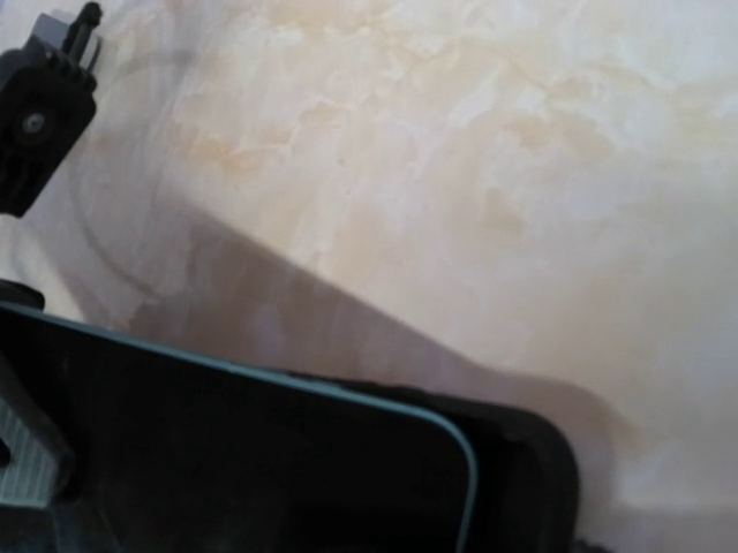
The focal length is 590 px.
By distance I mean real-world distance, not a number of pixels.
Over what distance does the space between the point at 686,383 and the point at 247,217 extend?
0.127 m

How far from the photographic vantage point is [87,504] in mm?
132

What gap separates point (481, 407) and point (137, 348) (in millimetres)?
79

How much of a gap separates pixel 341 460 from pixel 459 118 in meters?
0.078

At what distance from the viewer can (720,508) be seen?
0.273 feet

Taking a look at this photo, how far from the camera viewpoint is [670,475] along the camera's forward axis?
0.294 ft

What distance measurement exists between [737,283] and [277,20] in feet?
0.516

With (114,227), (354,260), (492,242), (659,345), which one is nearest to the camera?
(659,345)

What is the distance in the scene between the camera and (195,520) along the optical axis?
0.120m

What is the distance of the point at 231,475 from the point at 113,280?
13.5 centimetres

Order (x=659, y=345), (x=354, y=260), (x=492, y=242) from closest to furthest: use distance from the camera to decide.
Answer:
(x=659, y=345) < (x=492, y=242) < (x=354, y=260)

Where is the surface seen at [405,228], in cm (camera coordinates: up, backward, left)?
(1.1, -13.5, -1.0)

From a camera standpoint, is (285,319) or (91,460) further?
(285,319)

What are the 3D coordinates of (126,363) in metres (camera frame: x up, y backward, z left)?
(-0.021, -0.133, 0.056)

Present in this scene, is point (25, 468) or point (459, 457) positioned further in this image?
point (25, 468)

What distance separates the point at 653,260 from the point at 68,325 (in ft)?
0.444

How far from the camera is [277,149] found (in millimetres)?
170

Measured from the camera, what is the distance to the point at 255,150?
0.178 m

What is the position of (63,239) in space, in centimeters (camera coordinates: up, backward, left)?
(1.8, -26.9, 14.7)

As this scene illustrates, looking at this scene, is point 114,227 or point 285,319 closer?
point 285,319

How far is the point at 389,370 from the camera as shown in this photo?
0.131 meters

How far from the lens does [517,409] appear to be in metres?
0.109

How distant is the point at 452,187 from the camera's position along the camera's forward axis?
5.06 inches
